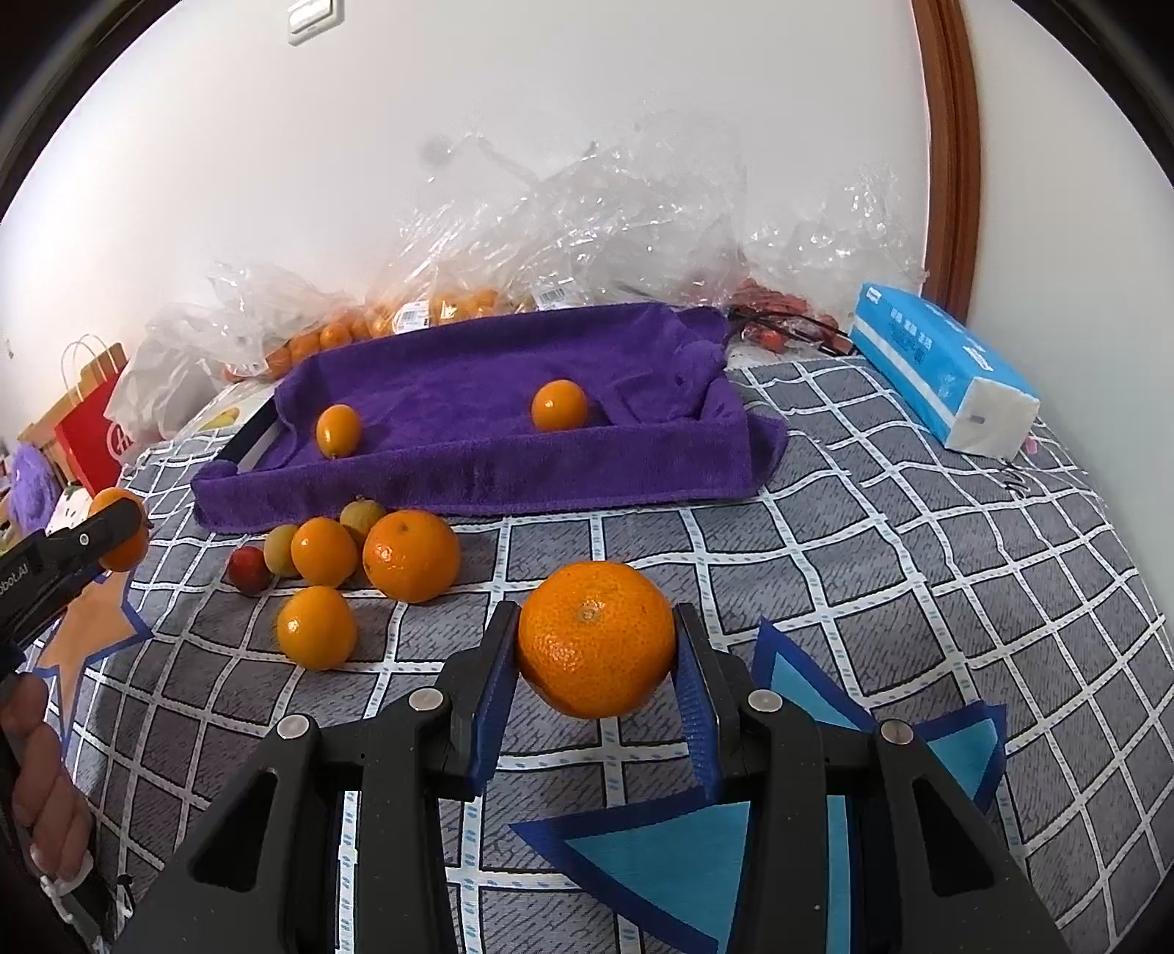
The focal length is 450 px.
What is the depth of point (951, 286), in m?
0.401
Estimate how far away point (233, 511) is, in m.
0.204
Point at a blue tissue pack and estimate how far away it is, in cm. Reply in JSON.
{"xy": [963, 392], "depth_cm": 19.4}
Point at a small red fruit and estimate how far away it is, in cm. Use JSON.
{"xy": [246, 574], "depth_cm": 17.3}
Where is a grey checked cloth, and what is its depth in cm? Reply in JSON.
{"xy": [935, 577], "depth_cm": 15.2}
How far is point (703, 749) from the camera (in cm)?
7.2
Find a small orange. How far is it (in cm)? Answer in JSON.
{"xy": [596, 634], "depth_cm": 9.7}
